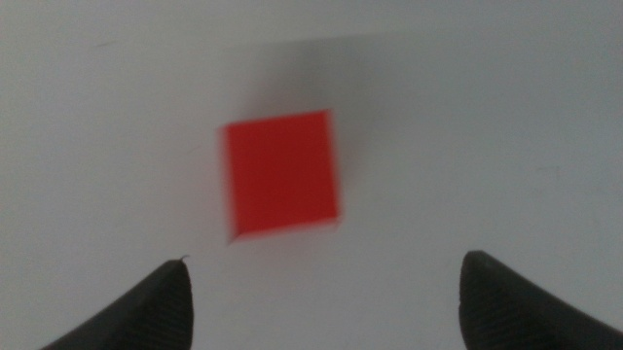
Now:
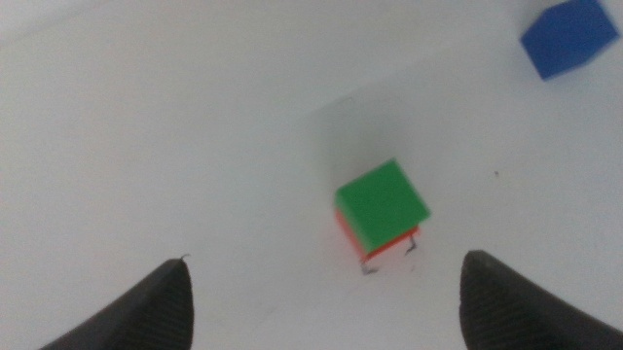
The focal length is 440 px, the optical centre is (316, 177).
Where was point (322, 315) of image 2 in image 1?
out of view
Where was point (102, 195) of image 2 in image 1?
[83, 180]
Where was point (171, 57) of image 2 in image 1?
out of view
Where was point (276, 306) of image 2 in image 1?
out of view
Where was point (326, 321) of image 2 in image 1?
out of view
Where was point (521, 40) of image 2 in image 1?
out of view
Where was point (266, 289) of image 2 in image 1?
out of view
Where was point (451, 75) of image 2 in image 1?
out of view
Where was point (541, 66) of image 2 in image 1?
out of view
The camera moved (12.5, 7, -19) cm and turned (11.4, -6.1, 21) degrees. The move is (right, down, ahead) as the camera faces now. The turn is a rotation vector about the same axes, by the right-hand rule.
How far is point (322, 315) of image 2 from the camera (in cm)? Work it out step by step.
Match in image 1: out of view, so can't triangulate
Depth: about 39.0 cm
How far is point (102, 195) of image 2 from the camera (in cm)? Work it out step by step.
Match in image 1: (83, 180)
Lens distortion: small
Without the rotation = (83, 180) rotated by (-11.4, 6.1, -21) degrees = (163, 340)
Parallax in y = 340 - 195 = 145 px
Pixels from centre = 340 - 177 = 163 px
Depth = (focal length * move down - pixels from centre * move ahead) / parallax = (440 * 7 - 163 * (-19)) / 145 = (3080 - (-3097)) / 145 = 6177 / 145 = 42.6 cm
